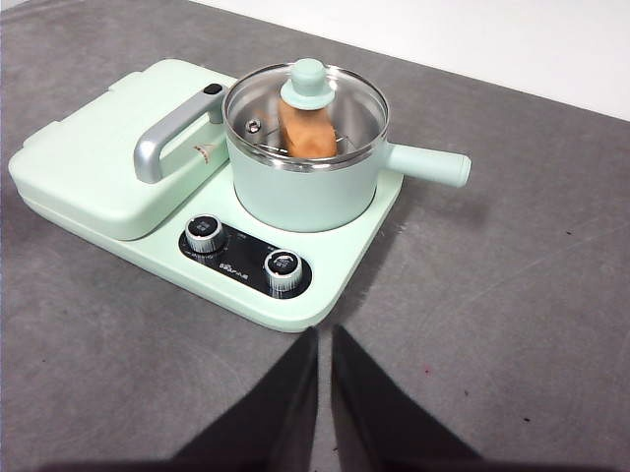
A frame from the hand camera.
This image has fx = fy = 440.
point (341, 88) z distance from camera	18 in
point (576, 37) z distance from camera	25 in
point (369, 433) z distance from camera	3 in
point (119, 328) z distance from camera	16 in
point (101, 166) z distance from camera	17 in
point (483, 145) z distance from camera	24 in
